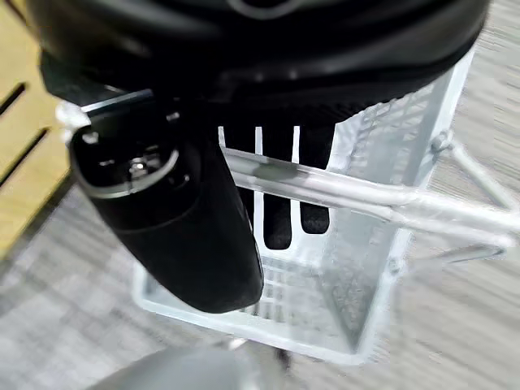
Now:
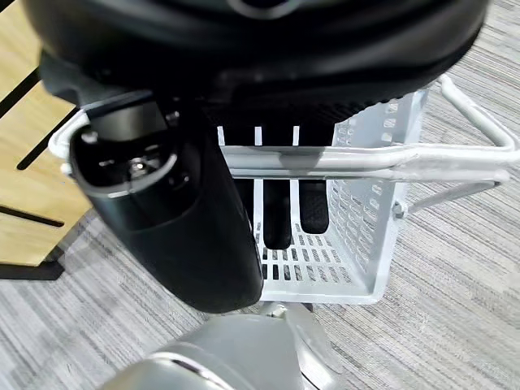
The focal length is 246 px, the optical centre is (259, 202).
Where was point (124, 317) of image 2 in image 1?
[67, 354]
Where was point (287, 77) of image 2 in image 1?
on the gripper
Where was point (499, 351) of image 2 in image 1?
[440, 327]
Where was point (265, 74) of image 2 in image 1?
on the gripper
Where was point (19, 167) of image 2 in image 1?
out of view
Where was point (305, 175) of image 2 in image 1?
moved
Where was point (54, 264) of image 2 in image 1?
out of view
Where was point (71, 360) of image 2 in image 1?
out of view
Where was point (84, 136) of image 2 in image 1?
on the gripper
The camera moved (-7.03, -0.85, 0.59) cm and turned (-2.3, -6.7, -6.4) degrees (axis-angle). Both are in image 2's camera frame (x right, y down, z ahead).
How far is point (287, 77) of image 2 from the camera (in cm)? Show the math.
Same point in image 1: it moves with the camera, so can't triangulate
Depth by eye ≈ 5.2 cm
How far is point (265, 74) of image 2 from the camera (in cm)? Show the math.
Same point in image 1: it moves with the camera, so can't triangulate
Depth by eye ≈ 5.1 cm
